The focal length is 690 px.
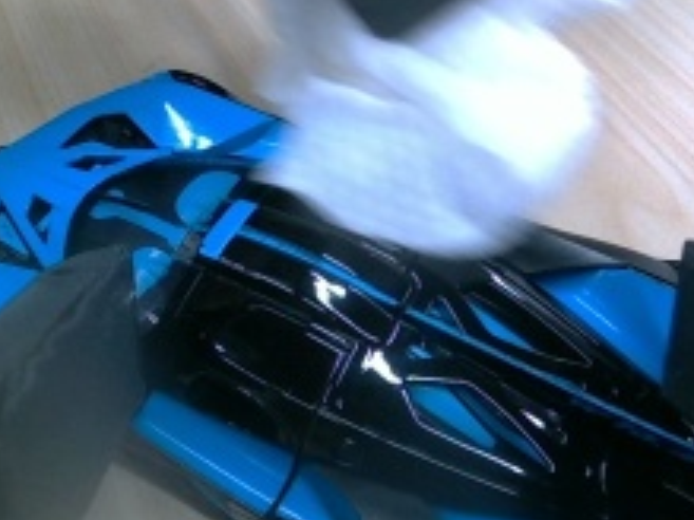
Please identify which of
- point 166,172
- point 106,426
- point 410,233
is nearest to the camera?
point 106,426

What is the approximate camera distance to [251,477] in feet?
0.31

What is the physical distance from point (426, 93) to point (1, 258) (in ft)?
0.25

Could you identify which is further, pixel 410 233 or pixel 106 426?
pixel 410 233

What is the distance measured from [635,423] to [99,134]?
0.352ft

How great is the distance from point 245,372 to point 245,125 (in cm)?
5.3

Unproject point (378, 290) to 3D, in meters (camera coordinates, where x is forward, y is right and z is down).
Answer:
(0.098, 0.004, 0.004)

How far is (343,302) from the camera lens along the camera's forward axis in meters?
0.10

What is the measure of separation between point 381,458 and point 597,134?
106mm

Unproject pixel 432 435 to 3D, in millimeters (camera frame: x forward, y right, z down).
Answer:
(92, 11, 23)

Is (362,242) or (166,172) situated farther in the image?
(166,172)

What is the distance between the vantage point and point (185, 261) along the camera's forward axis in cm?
10.5

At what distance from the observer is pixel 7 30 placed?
0.18m

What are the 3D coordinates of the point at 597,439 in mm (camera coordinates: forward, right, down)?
(93, 33, 24)

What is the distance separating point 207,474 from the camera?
96 millimetres

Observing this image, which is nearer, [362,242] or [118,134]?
[362,242]

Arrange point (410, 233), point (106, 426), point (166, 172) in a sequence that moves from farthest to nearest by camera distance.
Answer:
point (166, 172) → point (410, 233) → point (106, 426)

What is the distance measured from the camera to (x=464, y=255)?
10.6 cm

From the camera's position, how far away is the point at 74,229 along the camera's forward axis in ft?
0.39

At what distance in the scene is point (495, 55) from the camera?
0.10m

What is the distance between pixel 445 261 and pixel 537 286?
0.01m

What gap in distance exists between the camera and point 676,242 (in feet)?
0.48
